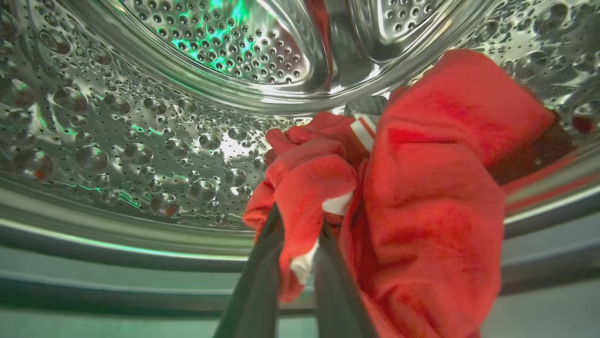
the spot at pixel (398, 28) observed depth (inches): 10
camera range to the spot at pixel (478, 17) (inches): 9
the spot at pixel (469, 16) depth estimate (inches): 9
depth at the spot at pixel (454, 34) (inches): 9
